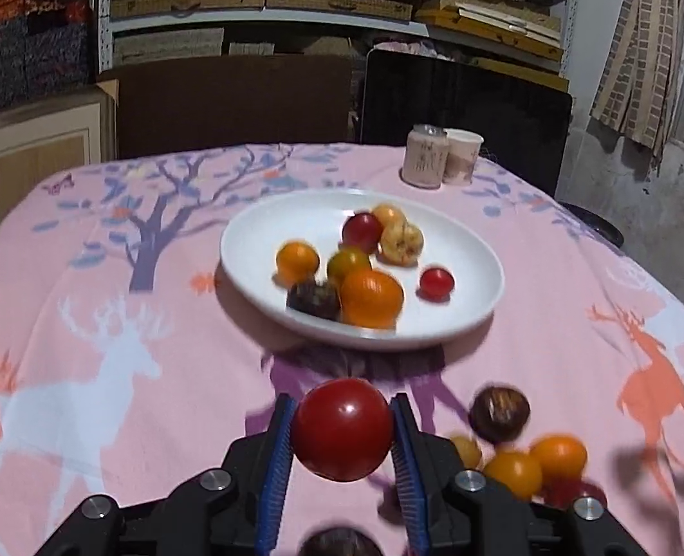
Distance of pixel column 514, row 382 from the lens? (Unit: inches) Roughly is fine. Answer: 11
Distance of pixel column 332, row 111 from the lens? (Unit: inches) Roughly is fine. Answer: 53
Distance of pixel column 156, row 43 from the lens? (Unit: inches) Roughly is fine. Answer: 43
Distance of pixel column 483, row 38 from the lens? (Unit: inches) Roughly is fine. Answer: 52
